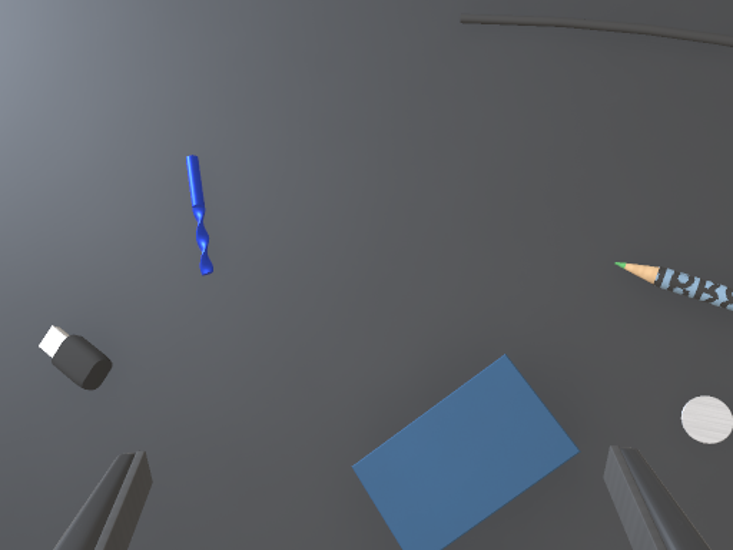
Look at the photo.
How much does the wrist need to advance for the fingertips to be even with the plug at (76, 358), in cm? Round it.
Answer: 17
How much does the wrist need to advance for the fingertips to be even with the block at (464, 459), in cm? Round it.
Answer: 8
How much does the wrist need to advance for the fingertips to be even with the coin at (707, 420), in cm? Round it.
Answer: 10
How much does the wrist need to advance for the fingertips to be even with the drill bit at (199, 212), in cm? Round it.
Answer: 22
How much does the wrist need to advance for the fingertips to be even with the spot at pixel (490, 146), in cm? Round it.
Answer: 21
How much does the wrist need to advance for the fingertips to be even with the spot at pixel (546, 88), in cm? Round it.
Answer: 22
